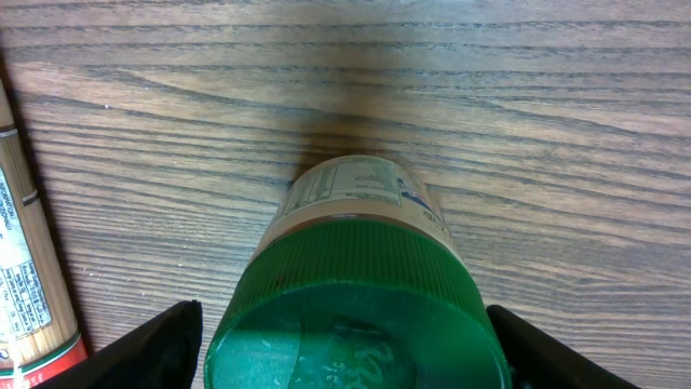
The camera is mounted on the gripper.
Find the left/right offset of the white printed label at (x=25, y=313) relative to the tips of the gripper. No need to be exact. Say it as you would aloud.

Left fourteen centimetres.

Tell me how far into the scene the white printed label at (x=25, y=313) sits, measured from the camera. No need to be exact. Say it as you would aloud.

Fifteen centimetres.

